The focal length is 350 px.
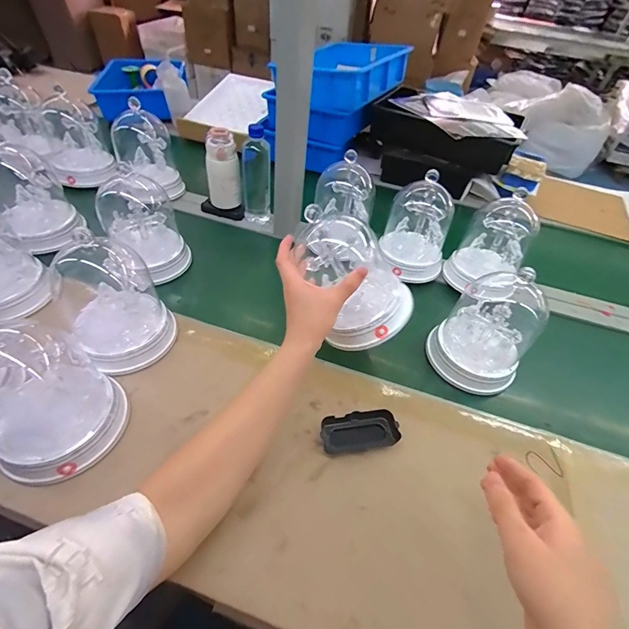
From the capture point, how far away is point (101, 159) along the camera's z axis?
906 millimetres

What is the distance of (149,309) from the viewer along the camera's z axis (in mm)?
557

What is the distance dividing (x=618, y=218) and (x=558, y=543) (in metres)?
1.238

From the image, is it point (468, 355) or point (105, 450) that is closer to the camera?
point (105, 450)

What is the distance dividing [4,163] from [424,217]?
828 mm

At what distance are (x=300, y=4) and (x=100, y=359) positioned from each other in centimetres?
61.5

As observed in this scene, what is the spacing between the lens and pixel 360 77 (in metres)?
0.893

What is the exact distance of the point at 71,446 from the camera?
41.7cm

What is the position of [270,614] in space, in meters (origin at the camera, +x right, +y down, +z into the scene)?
(-0.047, 0.321, 0.374)

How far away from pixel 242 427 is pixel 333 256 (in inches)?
11.17

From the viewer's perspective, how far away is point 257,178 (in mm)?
792

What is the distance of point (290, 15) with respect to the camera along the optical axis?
56.4 centimetres

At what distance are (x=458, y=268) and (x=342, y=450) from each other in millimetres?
492

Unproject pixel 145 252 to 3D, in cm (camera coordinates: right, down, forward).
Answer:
(-32.4, -11.9, 67.1)

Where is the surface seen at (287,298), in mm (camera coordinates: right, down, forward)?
(-36, -21, 471)

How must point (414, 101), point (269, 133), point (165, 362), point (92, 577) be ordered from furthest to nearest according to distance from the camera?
1. point (414, 101)
2. point (269, 133)
3. point (165, 362)
4. point (92, 577)

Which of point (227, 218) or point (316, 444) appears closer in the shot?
point (316, 444)

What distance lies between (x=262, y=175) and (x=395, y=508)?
69.0 cm

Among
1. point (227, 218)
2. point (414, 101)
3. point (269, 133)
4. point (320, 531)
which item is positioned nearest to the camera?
point (320, 531)

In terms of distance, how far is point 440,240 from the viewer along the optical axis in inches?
29.12

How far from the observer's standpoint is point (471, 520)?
420 mm

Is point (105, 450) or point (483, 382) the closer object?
point (105, 450)

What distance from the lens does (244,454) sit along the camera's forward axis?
0.393m
